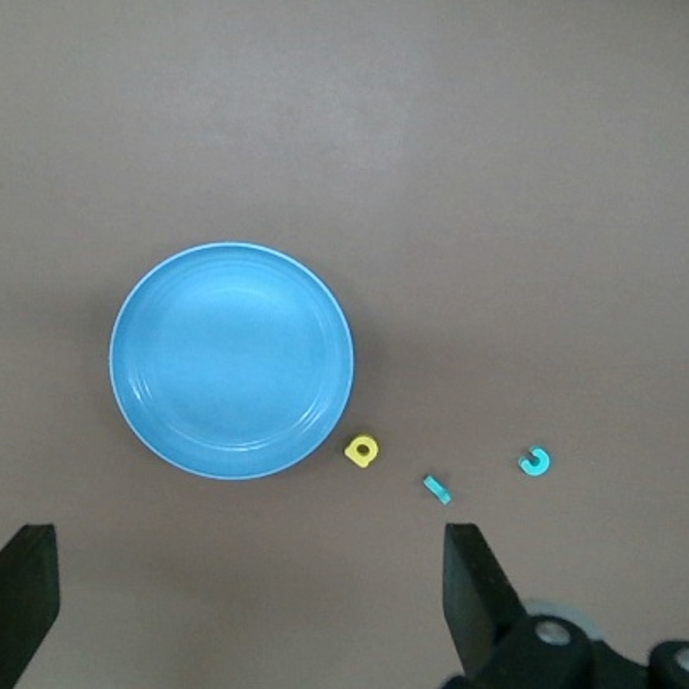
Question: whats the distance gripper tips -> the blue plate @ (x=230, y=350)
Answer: 38.8 cm

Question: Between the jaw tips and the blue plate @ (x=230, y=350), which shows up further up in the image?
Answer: the blue plate @ (x=230, y=350)

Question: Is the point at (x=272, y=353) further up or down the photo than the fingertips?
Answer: up

